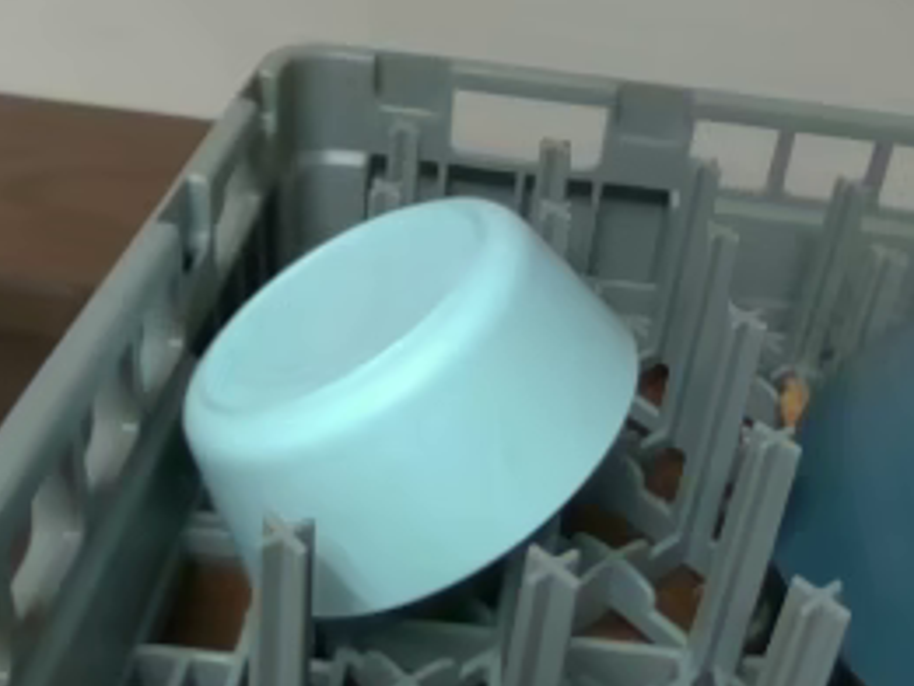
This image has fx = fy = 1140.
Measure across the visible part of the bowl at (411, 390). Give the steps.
Physical size: about 9.9 cm
Edge pixels: (244, 547), (563, 263)
Apparent size = sqrt((563 - 244)^2 + (547 - 263)^2) = 427 px
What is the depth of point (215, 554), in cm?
32.5
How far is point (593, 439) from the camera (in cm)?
25.9
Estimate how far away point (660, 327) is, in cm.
44.2
